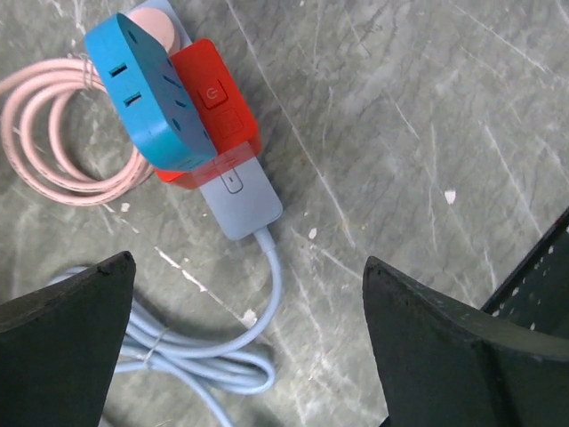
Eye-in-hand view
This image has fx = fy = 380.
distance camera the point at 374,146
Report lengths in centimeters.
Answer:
29
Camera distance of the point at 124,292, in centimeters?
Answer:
13
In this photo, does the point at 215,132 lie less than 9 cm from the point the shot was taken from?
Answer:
No.
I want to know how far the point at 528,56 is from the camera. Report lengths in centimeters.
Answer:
29
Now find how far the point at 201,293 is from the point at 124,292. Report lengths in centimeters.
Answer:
16
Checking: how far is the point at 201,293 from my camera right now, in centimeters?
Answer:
29
